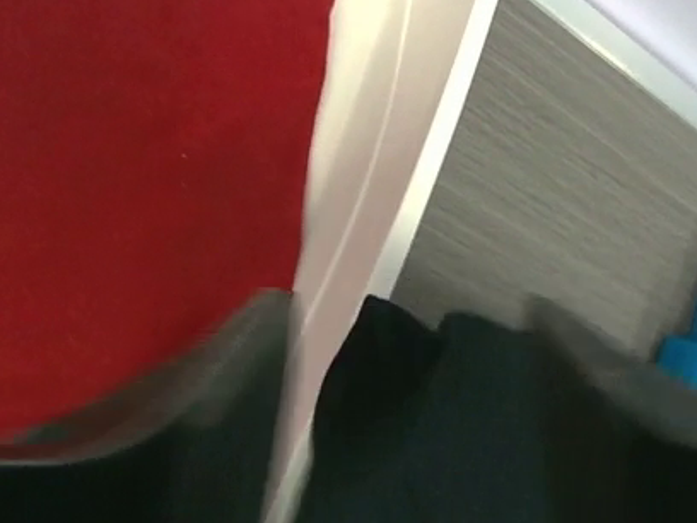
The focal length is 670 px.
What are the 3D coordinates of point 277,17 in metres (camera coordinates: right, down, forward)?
(-0.028, -0.097, 0.266)

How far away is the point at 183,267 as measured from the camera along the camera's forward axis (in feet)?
0.804

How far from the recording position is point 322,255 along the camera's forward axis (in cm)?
24.8

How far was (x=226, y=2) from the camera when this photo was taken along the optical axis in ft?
0.854

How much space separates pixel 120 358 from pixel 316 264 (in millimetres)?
73

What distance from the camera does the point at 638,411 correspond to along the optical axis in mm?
79

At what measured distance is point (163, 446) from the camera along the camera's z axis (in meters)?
0.075

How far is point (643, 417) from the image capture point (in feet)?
0.252

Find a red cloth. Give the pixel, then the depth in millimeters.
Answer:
(65, 123), 239 millimeters

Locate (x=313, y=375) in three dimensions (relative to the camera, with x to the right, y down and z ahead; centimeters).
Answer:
(-1.0, 3.6, 21.7)

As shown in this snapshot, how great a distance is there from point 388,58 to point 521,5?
0.116m

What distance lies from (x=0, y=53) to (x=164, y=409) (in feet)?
0.646

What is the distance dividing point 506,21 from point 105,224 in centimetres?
21.5

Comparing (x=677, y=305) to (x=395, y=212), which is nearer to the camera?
(x=395, y=212)

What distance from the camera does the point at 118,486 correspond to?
6.4cm

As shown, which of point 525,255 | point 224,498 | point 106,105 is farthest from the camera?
point 525,255

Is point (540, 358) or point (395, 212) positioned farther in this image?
point (395, 212)

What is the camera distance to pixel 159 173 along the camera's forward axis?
24.6 centimetres
